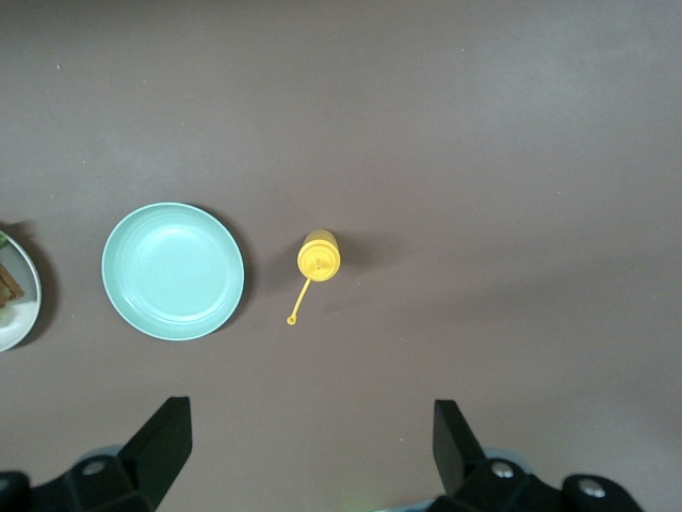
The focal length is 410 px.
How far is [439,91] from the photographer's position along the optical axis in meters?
0.568

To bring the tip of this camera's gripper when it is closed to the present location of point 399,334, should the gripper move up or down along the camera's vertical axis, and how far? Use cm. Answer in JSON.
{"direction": "down", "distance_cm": 5.7}

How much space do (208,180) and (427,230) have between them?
32.2 centimetres

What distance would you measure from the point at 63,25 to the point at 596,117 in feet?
2.424

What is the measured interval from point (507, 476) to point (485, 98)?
567 millimetres

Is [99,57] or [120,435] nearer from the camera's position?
[99,57]

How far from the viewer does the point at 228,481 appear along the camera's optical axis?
2.183 ft

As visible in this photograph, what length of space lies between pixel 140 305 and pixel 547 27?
693 mm

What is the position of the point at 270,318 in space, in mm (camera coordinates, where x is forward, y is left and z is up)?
(619, 110, -91)

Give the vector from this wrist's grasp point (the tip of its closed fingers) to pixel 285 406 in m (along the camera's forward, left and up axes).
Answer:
(0.482, 0.081, -0.174)

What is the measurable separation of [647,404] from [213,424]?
2.285 feet

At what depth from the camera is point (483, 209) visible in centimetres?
59.8

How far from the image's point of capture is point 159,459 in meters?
0.123

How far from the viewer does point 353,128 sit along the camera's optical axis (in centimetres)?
57.4

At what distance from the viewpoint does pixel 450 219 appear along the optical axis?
23.61 inches

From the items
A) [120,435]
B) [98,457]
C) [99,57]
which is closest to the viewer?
[98,457]

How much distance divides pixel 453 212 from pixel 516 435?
38.0 cm

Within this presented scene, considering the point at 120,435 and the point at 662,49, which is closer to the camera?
the point at 662,49

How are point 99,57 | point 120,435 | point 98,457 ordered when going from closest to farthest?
point 98,457 → point 99,57 → point 120,435

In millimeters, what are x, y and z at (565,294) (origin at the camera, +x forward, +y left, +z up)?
(624, -337, -57)

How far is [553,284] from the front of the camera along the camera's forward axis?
0.620m

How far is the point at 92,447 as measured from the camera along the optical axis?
0.650m

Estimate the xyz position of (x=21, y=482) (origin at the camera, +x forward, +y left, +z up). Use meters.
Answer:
(0.107, 0.084, -0.059)

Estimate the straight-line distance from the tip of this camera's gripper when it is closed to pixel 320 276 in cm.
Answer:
29.9

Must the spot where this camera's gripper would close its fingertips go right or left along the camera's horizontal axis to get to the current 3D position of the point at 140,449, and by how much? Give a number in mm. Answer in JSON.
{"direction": "left", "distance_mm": 46}

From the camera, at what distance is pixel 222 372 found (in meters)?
0.632

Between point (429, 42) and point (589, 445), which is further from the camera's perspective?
point (589, 445)
